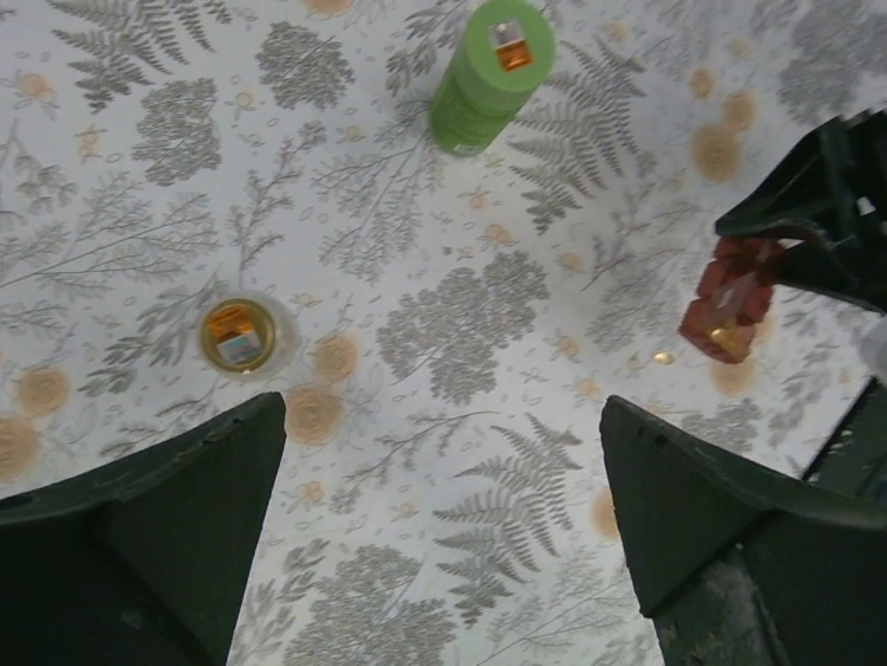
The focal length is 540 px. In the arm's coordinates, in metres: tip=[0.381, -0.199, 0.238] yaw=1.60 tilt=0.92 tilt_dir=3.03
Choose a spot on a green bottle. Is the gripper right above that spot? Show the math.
Green bottle: pixel (503, 58)
Going straight down, the gripper lands at: (378, 379)
Error right in the picture ≈ 0.052 m
Error up in the picture ≈ 0.169 m
Picture right, in the arm's axes = (cos(yaw), sin(yaw)) = (cos(1.60), sin(1.60)) = (-0.029, 1.000)
Picture up, in the arm's axes = (-sin(yaw), cos(yaw)) = (-1.000, -0.029)
Move = error right × picture right + error up × picture up = 0.052 × (-0.029, 1.000) + 0.169 × (-1.000, -0.029) = (-0.171, 0.047) m
Goal = tip + move = (0.381, -0.199) + (-0.171, 0.047) = (0.210, -0.152) m
Length of the move = √((-0.171)² + 0.047²) = 0.177 m
Lined up (within 0.02 m)? 0.177 ≥ 0.02, so no
